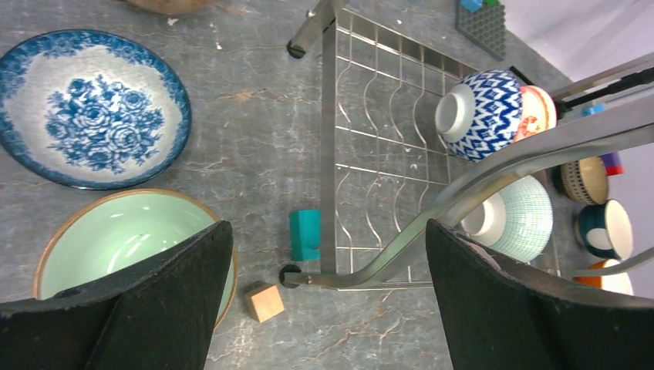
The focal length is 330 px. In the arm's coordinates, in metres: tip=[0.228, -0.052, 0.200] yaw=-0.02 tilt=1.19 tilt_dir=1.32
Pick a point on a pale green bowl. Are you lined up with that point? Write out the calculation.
Pale green bowl: pixel (133, 223)
Spot straight below the gripper: (227, 249)
Gap right in the image ≈ -0.078 m
Gap up in the image ≈ 0.013 m
Image right, in the arm's axes = (cos(yaw), sin(yaw)) = (cos(-0.02), sin(-0.02)) = (1.000, -0.020)
Image up, in the arm's axes = (-sin(yaw), cos(yaw)) = (0.020, 1.000)
Move = gap right × image right + gap up × image up = -0.078 × (1.000, -0.020) + 0.013 × (0.020, 1.000) = (-0.078, 0.015) m
New position = tip + move = (0.228, -0.052) + (-0.078, 0.015) = (0.150, -0.037) m
Length of the move = √((-0.078)² + 0.015²) = 0.079 m
Lined up (within 0.02 m)? 0.079 ≥ 0.02, so no
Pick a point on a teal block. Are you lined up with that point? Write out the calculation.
Teal block: pixel (305, 217)
Spot straight below the gripper: (227, 249)
Gap right in the image ≈ 0.070 m
Gap up in the image ≈ 0.031 m
Image right, in the arm's axes = (cos(yaw), sin(yaw)) = (cos(-0.02), sin(-0.02)) = (1.000, -0.020)
Image up, in the arm's axes = (-sin(yaw), cos(yaw)) = (0.020, 1.000)
Move = gap right × image right + gap up × image up = 0.070 × (1.000, -0.020) + 0.031 × (0.020, 1.000) = (0.071, 0.030) m
New position = tip + move = (0.228, -0.052) + (0.071, 0.030) = (0.299, -0.022) m
Length of the move = √(0.071² + 0.030²) = 0.077 m
Lined up (within 0.02 m)? 0.077 ≥ 0.02, so no
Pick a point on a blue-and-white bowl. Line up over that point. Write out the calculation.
Blue-and-white bowl: pixel (96, 105)
Spot straight below the gripper: (227, 249)
Gap right in the image ≈ -0.116 m
Gap up in the image ≈ 0.113 m
Image right, in the arm's axes = (cos(yaw), sin(yaw)) = (cos(-0.02), sin(-0.02)) = (1.000, -0.020)
Image up, in the arm's axes = (-sin(yaw), cos(yaw)) = (0.020, 1.000)
Move = gap right × image right + gap up × image up = -0.116 × (1.000, -0.020) + 0.113 × (0.020, 1.000) = (-0.114, 0.115) m
New position = tip + move = (0.228, -0.052) + (-0.114, 0.115) = (0.114, 0.063) m
Length of the move = √((-0.114)² + 0.115²) = 0.162 m
Already lined up (within 0.02 m)? 0.162 ≥ 0.02, so no
